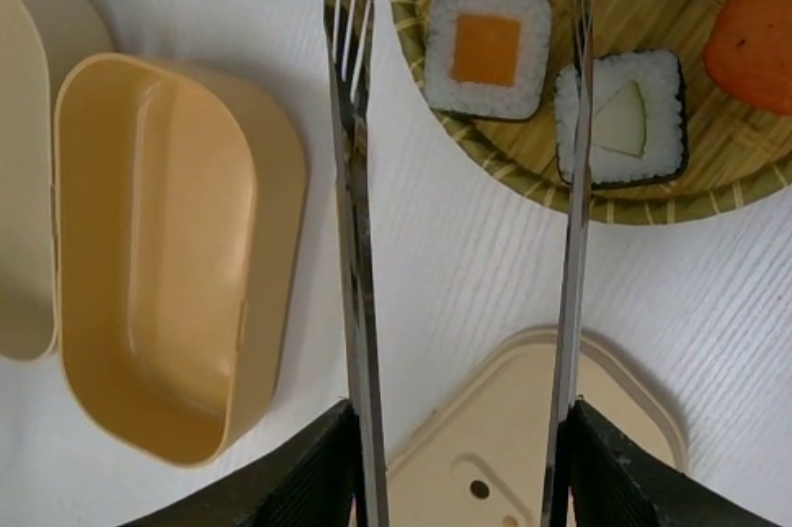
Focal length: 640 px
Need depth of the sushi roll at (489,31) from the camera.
About 8.2 in
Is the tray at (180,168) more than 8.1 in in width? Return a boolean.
False
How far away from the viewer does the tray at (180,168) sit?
About 11.9 in
